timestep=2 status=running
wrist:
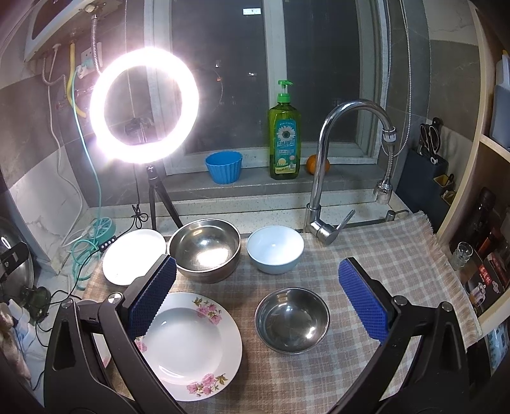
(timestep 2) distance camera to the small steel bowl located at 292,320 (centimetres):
27.4
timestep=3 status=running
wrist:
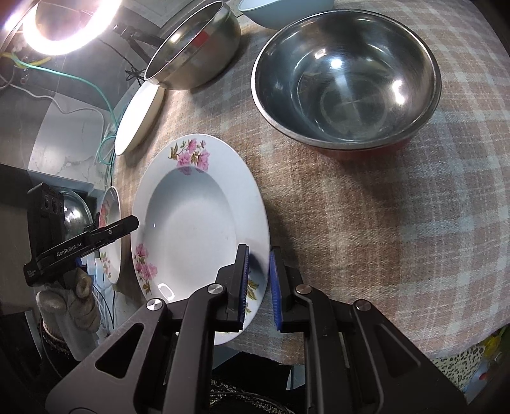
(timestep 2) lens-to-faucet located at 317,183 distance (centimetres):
39.1
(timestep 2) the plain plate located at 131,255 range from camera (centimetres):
41.3
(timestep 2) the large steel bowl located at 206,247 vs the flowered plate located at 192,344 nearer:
flowered plate
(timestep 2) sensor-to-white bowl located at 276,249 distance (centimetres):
39.2
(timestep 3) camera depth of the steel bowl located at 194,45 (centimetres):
14.1
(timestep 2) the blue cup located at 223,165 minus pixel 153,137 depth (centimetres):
14.2
